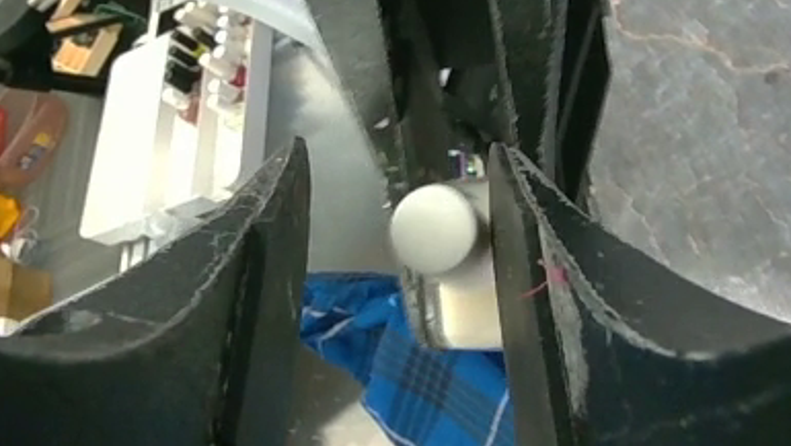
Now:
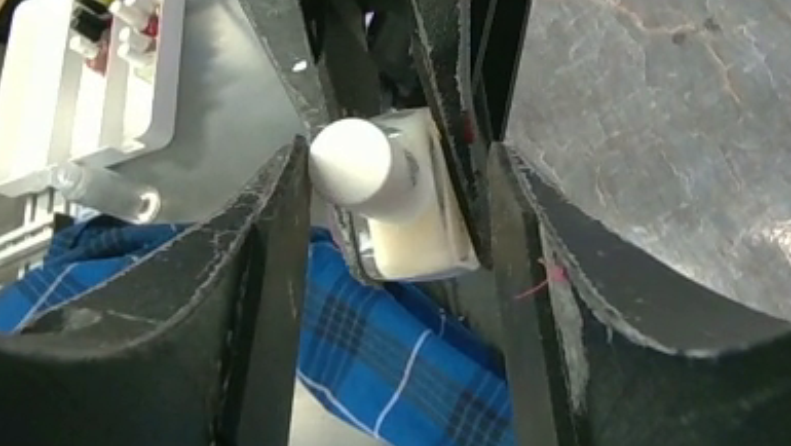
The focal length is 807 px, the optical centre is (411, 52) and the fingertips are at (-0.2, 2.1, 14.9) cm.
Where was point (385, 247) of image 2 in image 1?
[454, 315]
